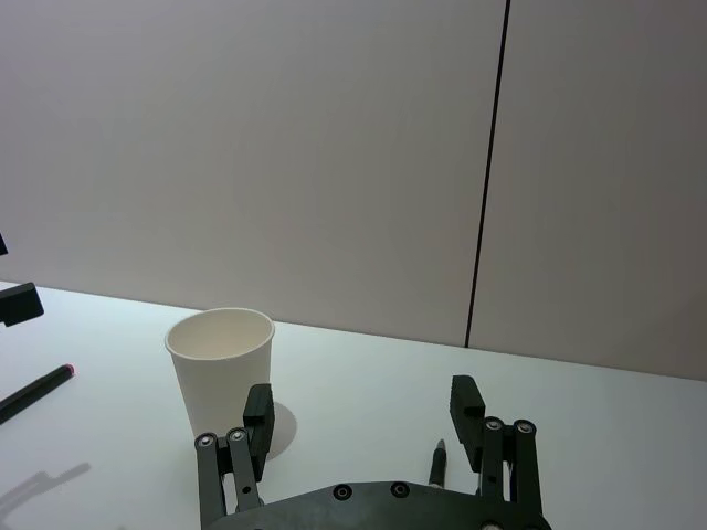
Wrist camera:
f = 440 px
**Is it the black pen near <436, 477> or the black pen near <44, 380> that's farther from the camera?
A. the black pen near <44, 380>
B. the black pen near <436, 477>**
A. the black pen near <44, 380>

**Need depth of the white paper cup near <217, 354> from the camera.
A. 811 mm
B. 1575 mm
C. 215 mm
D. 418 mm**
D. 418 mm

